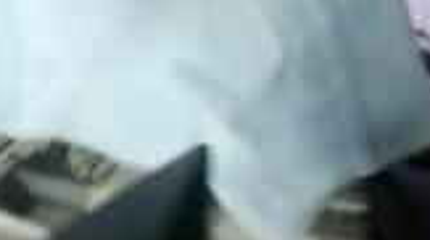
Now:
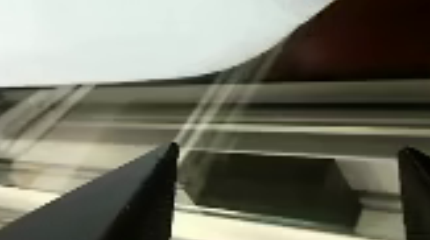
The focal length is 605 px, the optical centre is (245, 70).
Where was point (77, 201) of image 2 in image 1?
on the gripper
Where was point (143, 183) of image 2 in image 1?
on the gripper
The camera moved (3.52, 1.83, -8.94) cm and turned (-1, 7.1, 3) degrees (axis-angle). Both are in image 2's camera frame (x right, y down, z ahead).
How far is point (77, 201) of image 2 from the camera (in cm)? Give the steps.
Same point in image 1: it moves with the camera, so can't triangulate
Estimated depth ~ 12.1 cm
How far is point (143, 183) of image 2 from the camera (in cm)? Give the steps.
Same point in image 1: it moves with the camera, so can't triangulate
Estimated depth ~ 13.5 cm
